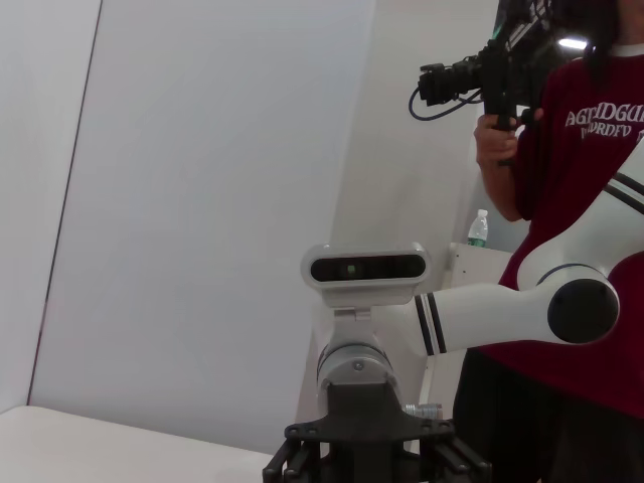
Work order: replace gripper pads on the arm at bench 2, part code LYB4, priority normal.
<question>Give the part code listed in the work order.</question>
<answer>LYB4</answer>
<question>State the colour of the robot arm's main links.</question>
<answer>The robot arm's main links are white.</answer>
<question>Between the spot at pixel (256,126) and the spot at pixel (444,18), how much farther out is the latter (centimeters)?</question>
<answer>100.8cm.</answer>
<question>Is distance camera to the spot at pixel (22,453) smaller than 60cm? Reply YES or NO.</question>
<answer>NO.</answer>
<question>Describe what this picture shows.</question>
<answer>A white robot arm with a black gripper and a mounted camera sits in front of pale wall panels, while a person in a maroon T-shirt stands at the right holding a camera rig.</answer>
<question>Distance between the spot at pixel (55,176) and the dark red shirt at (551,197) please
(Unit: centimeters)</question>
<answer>82.3cm.</answer>
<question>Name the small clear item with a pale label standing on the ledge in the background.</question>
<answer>A plastic bottle</answer>
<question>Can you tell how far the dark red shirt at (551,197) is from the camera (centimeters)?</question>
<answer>110.5cm.</answer>
